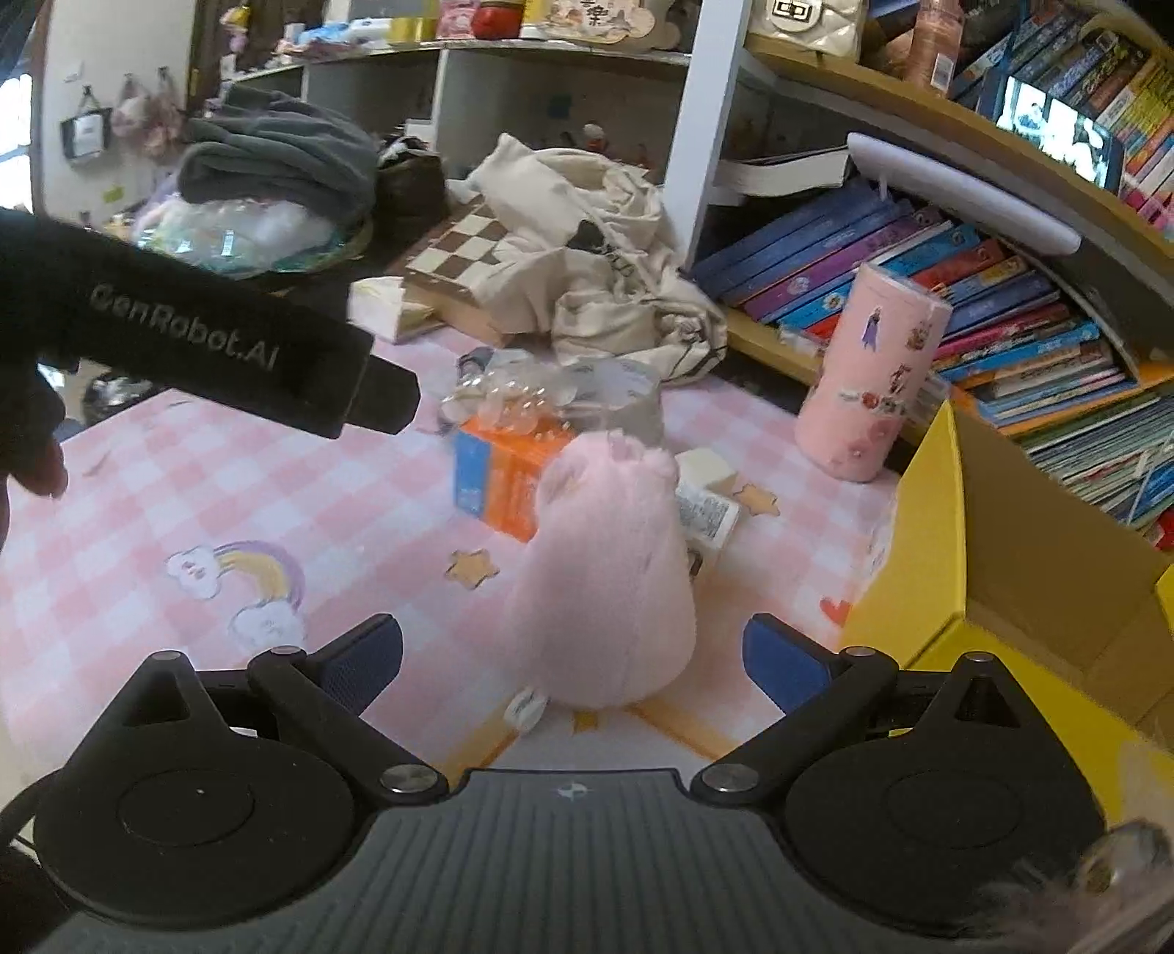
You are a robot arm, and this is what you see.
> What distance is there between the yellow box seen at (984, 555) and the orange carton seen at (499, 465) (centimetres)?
33.2 centimetres
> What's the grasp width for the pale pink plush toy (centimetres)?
6.6 centimetres
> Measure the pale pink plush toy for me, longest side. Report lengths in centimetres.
10.8 centimetres
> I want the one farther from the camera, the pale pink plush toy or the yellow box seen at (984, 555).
the yellow box
